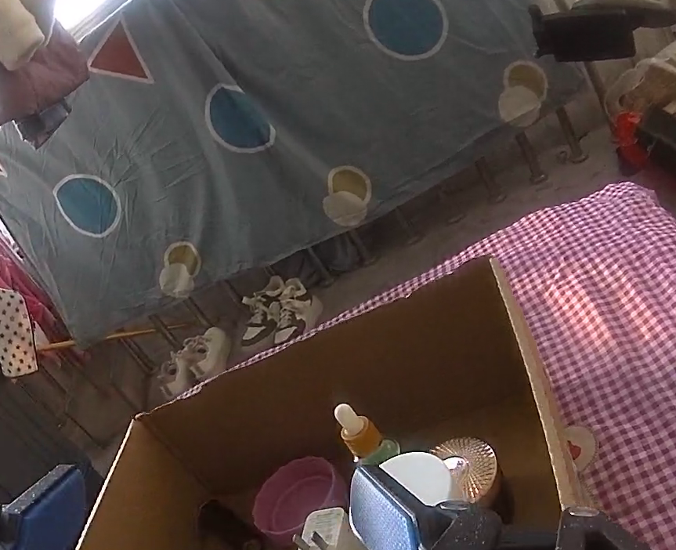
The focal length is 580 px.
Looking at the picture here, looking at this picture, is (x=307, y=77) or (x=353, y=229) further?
(x=353, y=229)

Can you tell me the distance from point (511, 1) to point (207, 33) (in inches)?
30.63

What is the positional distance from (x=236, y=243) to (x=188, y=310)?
327mm

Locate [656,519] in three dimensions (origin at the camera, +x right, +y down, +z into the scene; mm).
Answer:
(175, 119, 257)

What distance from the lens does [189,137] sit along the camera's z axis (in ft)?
4.966

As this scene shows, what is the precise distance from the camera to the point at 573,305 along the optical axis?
0.424 meters

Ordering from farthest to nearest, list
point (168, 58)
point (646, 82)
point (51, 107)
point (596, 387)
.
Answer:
point (168, 58)
point (646, 82)
point (51, 107)
point (596, 387)

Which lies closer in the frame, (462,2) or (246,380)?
(246,380)

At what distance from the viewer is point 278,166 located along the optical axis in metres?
1.546

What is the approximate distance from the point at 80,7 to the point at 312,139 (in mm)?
776

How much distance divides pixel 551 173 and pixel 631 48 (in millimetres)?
622

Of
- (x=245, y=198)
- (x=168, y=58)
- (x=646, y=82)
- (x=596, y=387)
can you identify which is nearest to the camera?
(x=596, y=387)

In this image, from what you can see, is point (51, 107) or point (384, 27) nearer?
point (51, 107)

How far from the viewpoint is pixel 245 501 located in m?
0.436

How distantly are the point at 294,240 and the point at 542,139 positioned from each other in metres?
0.776

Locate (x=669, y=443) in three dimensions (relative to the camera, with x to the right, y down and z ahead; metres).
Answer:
(0.196, 0.088, 0.289)

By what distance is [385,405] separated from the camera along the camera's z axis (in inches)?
15.61

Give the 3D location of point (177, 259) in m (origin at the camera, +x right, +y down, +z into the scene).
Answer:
(-0.471, -0.048, 1.685)

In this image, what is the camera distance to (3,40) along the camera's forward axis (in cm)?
89.0

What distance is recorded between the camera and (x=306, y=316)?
1572 millimetres

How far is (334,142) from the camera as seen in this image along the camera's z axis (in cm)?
152.2

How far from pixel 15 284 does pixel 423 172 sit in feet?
4.372

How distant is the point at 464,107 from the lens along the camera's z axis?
147.0 centimetres
